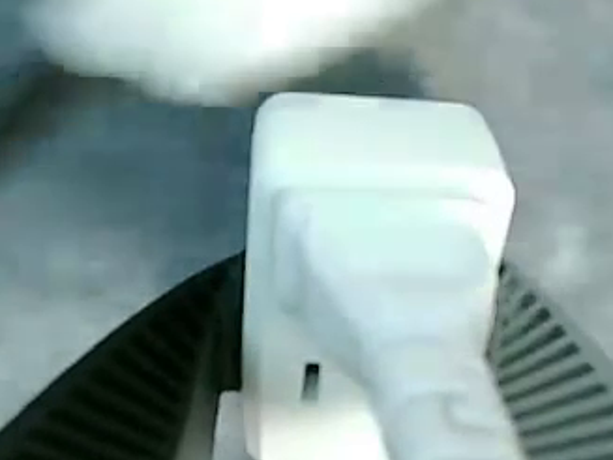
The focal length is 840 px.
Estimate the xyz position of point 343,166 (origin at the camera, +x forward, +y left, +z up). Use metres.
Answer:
(0.104, -0.005, 0.008)

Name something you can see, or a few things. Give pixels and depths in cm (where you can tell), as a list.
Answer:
- white plug [420,365]
- white block [368,177]: 10.4 cm

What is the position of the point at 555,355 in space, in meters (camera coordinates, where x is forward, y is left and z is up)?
(0.104, -0.030, -0.015)

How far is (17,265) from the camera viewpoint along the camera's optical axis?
0.15 m

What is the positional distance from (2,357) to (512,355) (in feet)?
0.32

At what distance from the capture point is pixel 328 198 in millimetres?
104

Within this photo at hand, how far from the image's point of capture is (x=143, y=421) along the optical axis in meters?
0.10

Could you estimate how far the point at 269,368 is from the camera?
11.6 cm

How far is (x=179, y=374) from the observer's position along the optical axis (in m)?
0.11

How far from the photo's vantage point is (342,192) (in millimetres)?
104

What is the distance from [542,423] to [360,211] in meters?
0.03

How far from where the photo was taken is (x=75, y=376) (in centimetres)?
10.1

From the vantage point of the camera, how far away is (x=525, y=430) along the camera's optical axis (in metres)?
0.09
